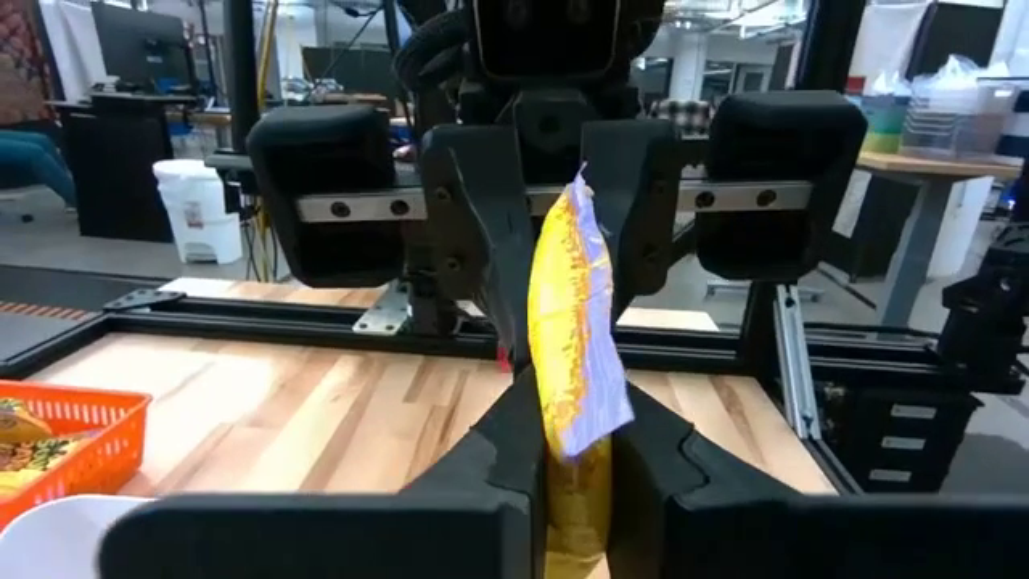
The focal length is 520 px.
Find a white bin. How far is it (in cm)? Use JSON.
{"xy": [204, 227], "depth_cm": 327.7}
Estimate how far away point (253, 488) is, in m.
0.371
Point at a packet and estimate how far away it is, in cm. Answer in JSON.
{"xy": [581, 370], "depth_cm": 8.0}
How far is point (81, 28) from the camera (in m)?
3.880
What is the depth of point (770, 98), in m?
0.158
